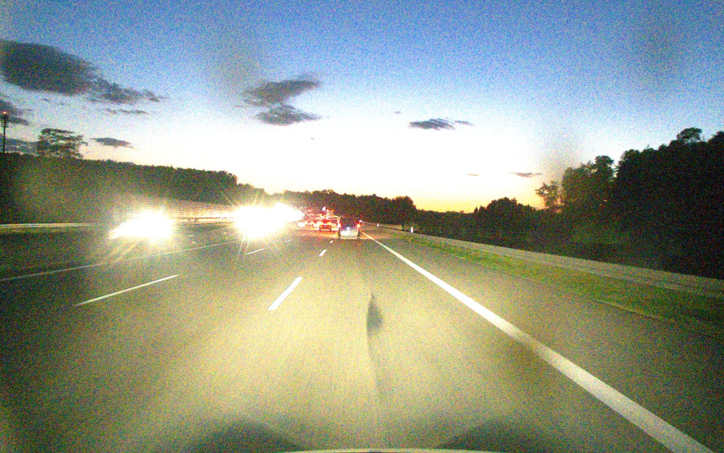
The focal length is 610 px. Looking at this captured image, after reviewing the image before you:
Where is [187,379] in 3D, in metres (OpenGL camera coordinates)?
(-1.76, -1.45, -5.93)

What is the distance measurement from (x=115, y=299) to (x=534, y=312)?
26.1 ft

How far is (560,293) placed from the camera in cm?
1446

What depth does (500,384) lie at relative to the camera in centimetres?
591

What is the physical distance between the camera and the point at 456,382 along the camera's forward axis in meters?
6.05

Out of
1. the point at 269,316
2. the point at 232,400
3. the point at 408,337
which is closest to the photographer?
the point at 232,400

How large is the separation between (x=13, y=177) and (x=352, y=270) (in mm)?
54640

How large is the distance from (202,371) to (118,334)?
2420 mm

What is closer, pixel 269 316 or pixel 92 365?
pixel 92 365

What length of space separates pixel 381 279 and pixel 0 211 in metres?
53.3

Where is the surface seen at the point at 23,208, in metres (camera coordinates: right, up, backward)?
(-35.34, 1.44, -62.57)

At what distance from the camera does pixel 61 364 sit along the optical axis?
6.43m

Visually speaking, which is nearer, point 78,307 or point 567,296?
point 78,307

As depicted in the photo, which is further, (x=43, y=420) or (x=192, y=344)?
(x=192, y=344)

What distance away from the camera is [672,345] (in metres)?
8.11

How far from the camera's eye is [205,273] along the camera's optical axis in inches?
698

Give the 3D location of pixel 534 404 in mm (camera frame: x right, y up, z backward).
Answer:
(1461, -1517, -5350)

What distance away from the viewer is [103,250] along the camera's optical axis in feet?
79.2

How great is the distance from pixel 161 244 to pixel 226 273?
14.7 meters

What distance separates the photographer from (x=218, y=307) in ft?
35.8

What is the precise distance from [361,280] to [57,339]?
9.86 metres

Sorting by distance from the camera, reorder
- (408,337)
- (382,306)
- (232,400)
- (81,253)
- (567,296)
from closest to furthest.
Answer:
(232,400)
(408,337)
(382,306)
(567,296)
(81,253)

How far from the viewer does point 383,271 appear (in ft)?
65.3
